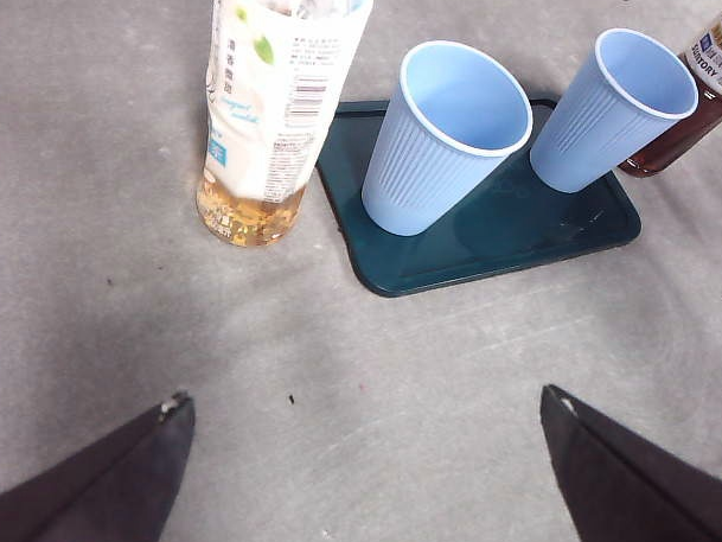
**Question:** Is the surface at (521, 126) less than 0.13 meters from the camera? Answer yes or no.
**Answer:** No.

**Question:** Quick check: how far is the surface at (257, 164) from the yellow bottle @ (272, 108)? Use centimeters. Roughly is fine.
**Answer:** Roughly 4 centimeters.

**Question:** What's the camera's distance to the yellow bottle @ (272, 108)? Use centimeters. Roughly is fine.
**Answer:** It's 25 centimeters away.

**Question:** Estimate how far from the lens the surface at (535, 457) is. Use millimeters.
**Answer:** The depth is 353 millimeters.

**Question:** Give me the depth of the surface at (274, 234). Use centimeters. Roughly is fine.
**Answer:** I'd estimate 36 centimeters.

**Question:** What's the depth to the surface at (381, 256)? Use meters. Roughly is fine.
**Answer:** Close to 0.38 meters.

